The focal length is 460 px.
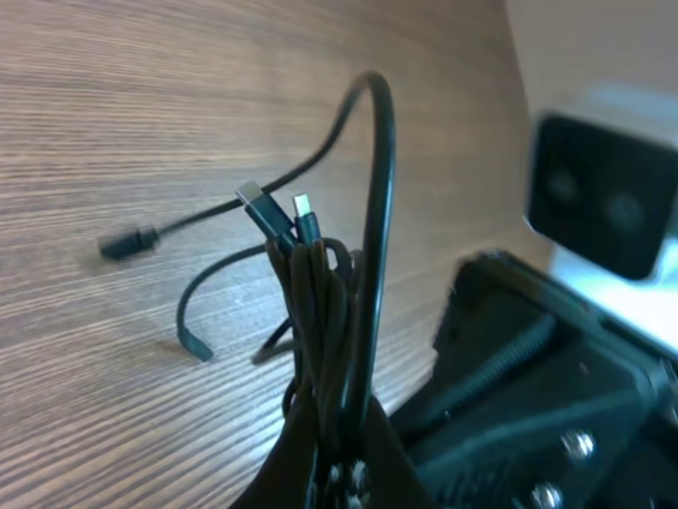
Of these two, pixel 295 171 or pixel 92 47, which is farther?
pixel 295 171

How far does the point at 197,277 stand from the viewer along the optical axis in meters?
0.298

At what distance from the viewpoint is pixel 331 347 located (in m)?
0.091

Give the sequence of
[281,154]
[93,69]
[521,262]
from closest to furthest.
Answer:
1. [521,262]
2. [93,69]
3. [281,154]

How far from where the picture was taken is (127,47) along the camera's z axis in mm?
286

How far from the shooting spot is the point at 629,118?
108mm

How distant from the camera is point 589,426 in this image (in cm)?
11.5

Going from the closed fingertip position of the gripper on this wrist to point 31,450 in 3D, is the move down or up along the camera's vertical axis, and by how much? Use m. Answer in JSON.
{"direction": "down", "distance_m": 0.062}

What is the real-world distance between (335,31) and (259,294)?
268mm

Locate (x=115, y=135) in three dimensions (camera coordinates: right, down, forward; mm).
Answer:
(-133, -71, 273)

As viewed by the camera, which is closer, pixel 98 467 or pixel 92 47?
pixel 98 467

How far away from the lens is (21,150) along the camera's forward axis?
0.237 metres

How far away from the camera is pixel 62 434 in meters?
0.233

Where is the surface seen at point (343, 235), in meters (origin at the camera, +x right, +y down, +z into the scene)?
(0.004, -0.017, 0.404)

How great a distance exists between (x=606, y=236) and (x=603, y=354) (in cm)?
3.1

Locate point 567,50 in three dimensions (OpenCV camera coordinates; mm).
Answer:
(367, -328, 727)

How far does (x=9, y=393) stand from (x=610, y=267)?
0.852 ft

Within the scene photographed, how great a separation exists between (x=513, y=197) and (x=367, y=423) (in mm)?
664

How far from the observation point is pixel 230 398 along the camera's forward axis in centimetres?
30.3

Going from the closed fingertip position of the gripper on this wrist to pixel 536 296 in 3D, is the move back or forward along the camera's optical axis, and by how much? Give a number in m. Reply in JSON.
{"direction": "forward", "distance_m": 0.046}

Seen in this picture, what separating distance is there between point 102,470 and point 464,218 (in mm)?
455

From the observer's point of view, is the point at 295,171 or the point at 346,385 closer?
the point at 346,385

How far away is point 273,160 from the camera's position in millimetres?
358

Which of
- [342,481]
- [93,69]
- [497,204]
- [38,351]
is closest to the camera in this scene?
[342,481]

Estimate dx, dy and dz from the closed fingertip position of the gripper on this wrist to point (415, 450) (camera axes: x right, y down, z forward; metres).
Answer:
(0.019, 0.013, 0.014)

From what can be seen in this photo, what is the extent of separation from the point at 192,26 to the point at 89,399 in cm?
25.3

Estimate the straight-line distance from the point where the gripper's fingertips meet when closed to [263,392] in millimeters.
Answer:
241
